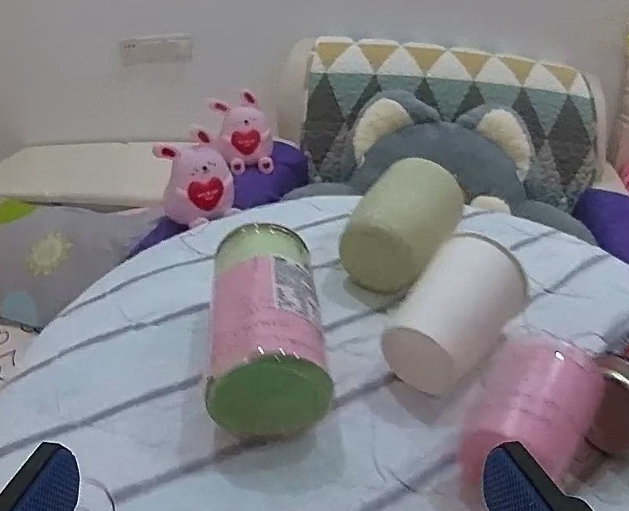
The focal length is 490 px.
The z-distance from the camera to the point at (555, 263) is 0.40 metres.
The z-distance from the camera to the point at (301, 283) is 0.28 metres.
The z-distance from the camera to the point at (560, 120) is 0.95 metres.
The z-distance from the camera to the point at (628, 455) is 0.22 metres.
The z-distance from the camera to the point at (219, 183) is 0.74 metres.
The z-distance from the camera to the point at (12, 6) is 1.32 metres.
